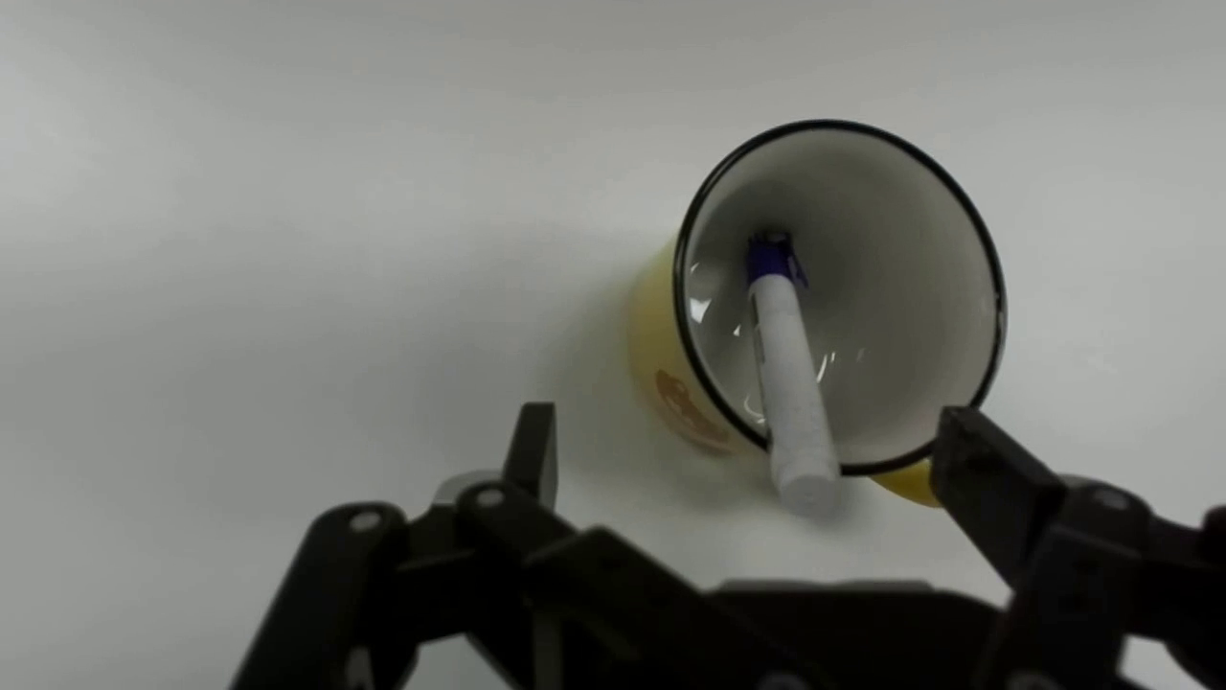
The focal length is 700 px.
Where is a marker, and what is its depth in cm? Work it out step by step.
Position in the image: (790, 374)
Edge pixels: (760, 381), (814, 374)
Span in the image = √((814 - 760)² + (381 - 374)²) = 54 px
Physical span ≈ 1.3 cm
Depth = focal length × physical span / span in the image = 700 × 1.3 / 54 = 16.9 cm
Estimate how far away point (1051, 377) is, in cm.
29.0
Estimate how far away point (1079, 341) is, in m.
0.294
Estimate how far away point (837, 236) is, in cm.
23.1
